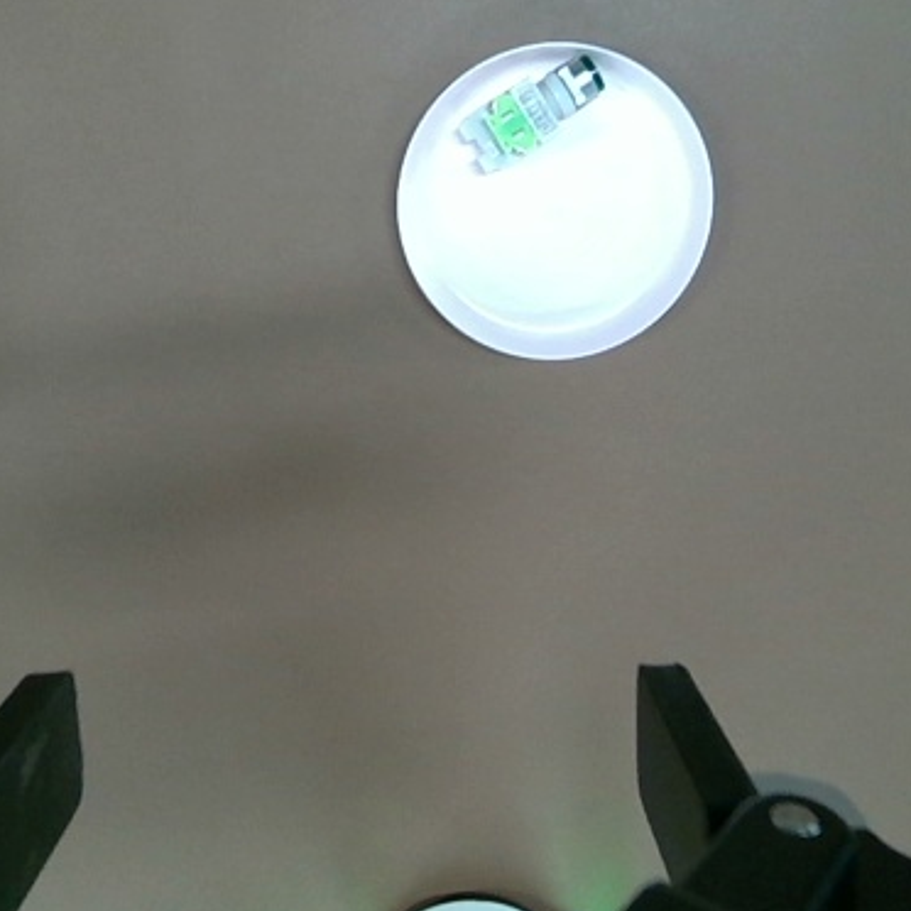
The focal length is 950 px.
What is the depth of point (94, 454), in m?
0.612
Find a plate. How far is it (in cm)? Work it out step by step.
Location: (559, 251)
Edge pixels: (554, 42), (554, 358)
Apparent span = 358 - 42 = 316 px
True span ≈ 18.6 cm
Distance from the camera = focal length * true span / apparent span = 950 * 18.6 / 316 = 55.9 cm
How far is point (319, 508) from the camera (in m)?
0.619
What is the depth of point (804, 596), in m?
0.628
